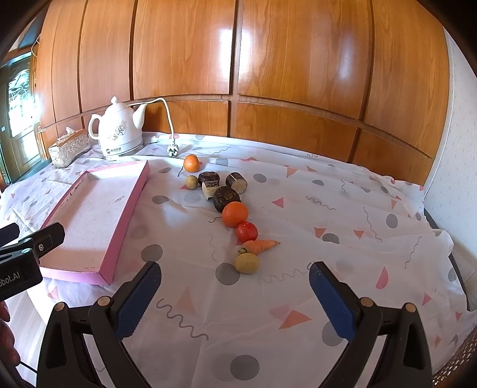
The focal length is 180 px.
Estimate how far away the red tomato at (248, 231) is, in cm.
23.5
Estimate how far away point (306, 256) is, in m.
0.241
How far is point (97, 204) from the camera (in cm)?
28.7
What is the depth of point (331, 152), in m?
0.482
